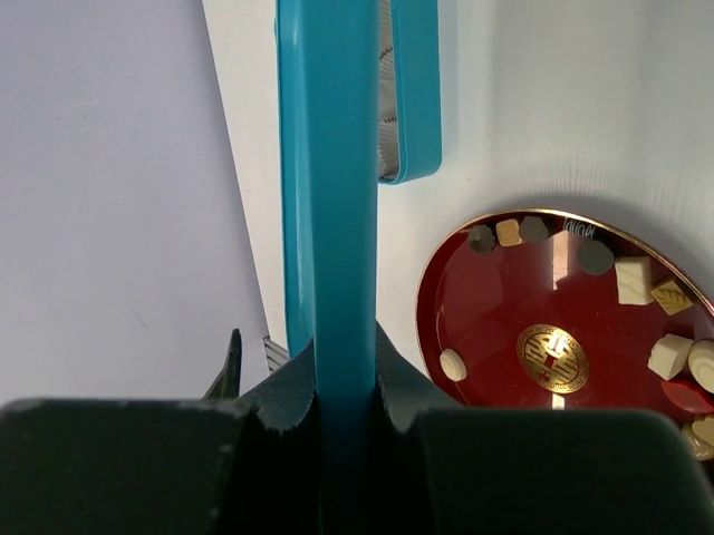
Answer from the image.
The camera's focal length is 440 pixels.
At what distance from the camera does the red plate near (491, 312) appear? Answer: 17.7 in
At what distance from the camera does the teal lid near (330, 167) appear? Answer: 2.7 in
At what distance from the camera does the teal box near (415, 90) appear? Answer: 15.5 in
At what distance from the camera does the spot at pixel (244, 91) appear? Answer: 26.9 in
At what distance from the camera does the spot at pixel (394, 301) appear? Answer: 22.4 in
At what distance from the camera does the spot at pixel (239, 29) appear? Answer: 25.3 in
